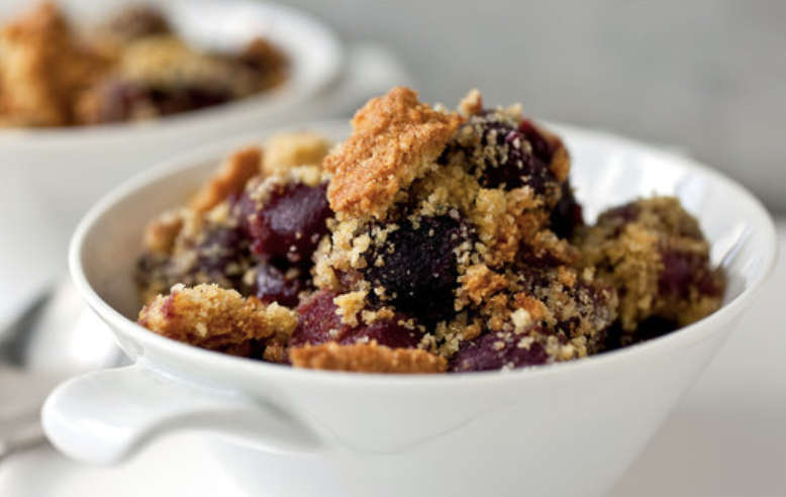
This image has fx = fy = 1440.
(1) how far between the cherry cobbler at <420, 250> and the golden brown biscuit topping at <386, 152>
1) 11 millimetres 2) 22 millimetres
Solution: 2) 22 millimetres
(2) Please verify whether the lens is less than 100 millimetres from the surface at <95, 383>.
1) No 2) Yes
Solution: 1) No
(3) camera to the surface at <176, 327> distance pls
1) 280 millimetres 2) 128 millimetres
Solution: 1) 280 millimetres
